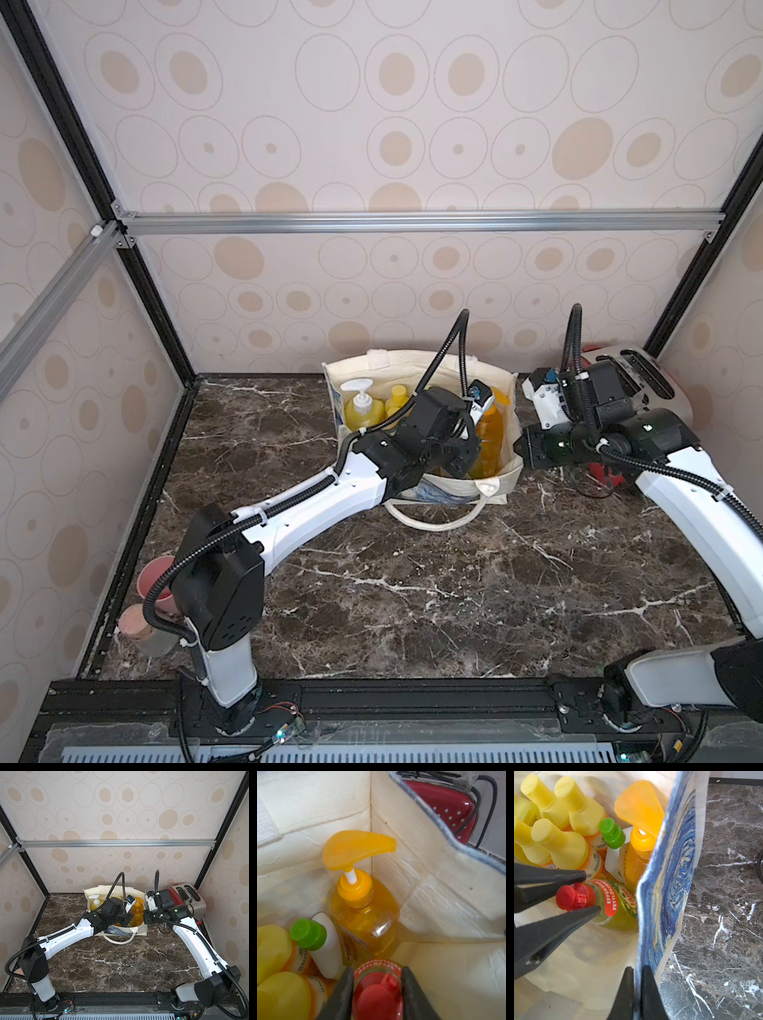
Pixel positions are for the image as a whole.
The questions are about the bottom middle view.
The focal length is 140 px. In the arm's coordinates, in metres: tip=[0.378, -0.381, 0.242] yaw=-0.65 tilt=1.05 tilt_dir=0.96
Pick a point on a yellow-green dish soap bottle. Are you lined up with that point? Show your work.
Yellow-green dish soap bottle: at (377, 997)
Going straight down, the gripper lands at: (377, 973)
Error right in the picture ≈ 0.000 m
Error up in the picture ≈ -0.012 m
Picture right, in the arm's axes = (cos(yaw), sin(yaw)) = (cos(-0.65), sin(-0.65)) = (0.796, -0.605)
Picture up, in the arm's axes = (-sin(yaw), cos(yaw)) = (0.605, 0.796)
Move = error right × picture right + error up × picture up = 0.000 × (0.796, -0.605) + (-0.012) × (0.605, 0.796) = (-0.007, -0.010) m
New position = tip + move = (0.378, -0.381) + (-0.007, -0.010) = (0.371, -0.391) m
Distance to move = √((-0.007)² + (-0.010)²) = 0.012 m
Lined up (within 0.02 m)? 0.012 < 0.02, so yes
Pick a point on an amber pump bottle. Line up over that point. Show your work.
Amber pump bottle: at (365, 913)
Going straight down, the gripper lands at: (377, 973)
Error right in the picture ≈ -0.016 m
Error up in the picture ≈ 0.061 m
Picture right, in the arm's axes = (cos(yaw), sin(yaw)) = (cos(-0.65), sin(-0.65)) = (0.796, -0.605)
Picture up, in the arm's axes = (-sin(yaw), cos(yaw)) = (0.605, 0.796)
Move = error right × picture right + error up × picture up = -0.016 × (0.796, -0.605) + 0.061 × (0.605, 0.796) = (0.024, 0.058) m
New position = tip + move = (0.378, -0.381) + (0.024, 0.058) = (0.402, -0.323) m
Distance to move = √(0.024² + 0.058²) = 0.063 m
Lined up before moving (within 0.02 m)? 0.063 ≥ 0.02, so no
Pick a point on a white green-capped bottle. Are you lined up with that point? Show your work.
White green-capped bottle: at (326, 943)
Going straight down, the gripper lands at: (377, 973)
Error right in the picture ≈ -0.064 m
Error up in the picture ≈ 0.037 m
Picture right, in the arm's axes = (cos(yaw), sin(yaw)) = (cos(-0.65), sin(-0.65)) = (0.796, -0.605)
Picture up, in the arm's axes = (-sin(yaw), cos(yaw)) = (0.605, 0.796)
Move = error right × picture right + error up × picture up = -0.064 × (0.796, -0.605) + 0.037 × (0.605, 0.796) = (-0.029, 0.068) m
New position = tip + move = (0.378, -0.381) + (-0.029, 0.068) = (0.349, -0.313) m
Distance to move = √((-0.029)² + 0.068²) = 0.074 m
Lined up (within 0.02 m)? 0.074 ≥ 0.02, so no
